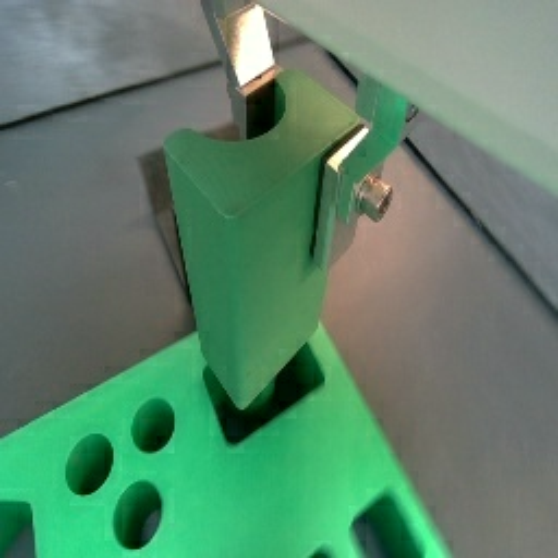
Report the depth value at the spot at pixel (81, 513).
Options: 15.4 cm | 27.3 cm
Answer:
15.4 cm
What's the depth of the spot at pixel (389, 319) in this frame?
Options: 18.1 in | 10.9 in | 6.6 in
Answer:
10.9 in
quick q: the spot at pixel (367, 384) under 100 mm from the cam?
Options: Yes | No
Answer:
No
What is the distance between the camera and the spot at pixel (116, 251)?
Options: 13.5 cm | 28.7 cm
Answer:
28.7 cm
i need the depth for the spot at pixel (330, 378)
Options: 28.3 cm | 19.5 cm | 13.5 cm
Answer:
19.5 cm
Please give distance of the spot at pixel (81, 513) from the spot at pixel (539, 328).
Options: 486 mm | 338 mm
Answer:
338 mm
